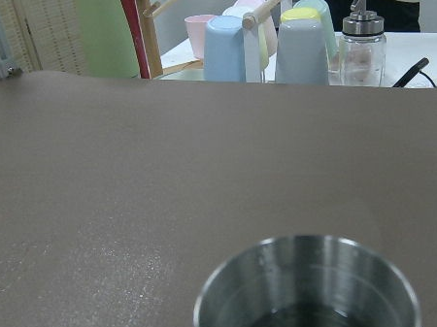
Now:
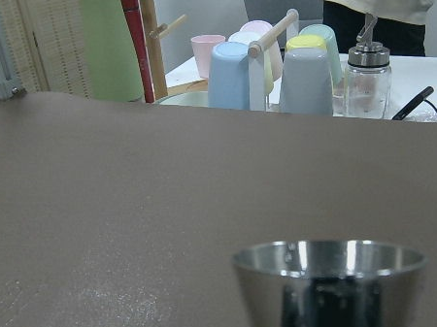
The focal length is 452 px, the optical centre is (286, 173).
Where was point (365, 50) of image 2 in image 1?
[359, 19]
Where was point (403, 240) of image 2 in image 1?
[401, 194]
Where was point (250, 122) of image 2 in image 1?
[246, 93]
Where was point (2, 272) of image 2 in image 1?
[8, 235]
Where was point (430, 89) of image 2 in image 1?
[425, 61]
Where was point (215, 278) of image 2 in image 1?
[218, 234]
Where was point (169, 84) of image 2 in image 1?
[164, 65]
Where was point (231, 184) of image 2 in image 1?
[230, 150]
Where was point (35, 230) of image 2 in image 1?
[38, 197]
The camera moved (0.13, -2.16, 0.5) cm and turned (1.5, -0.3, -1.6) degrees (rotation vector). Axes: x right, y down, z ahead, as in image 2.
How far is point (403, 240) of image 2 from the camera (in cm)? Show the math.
Same point in image 1: (401, 194)
Lens distortion: small
Without the rotation = (401, 194) rotated by (-1.5, 0.3, 1.6) degrees = (403, 209)
Shift in y = 209 − 240 = -31 px
Pixels from centre = 209 − 173 = 36 px
Depth = (focal length × move down − pixels from centre × move ahead) ÷ shift = (452 × (-2.16) − 36 × 0.5) ÷ (-31) = (-976.32 − 18) ÷ (-31) = -994.32 ÷ (-31) = 32.1 cm
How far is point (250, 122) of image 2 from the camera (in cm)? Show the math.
Same point in image 1: (246, 93)
Lens distortion: small
Without the rotation = (246, 93) rotated by (-1.5, 0.3, 1.6) degrees = (251, 104)
Shift in y = 104 − 122 = -18 px
Pixels from centre = 104 − 173 = -69 px
Depth = (focal length × move down − pixels from centre × move ahead) ÷ shift = (452 × (-2.16) − (-69) × 0.5) ÷ (-18) = (-976.32 − (-34.5)) ÷ (-18) = -941.82 ÷ (-18) = 52.3 cm
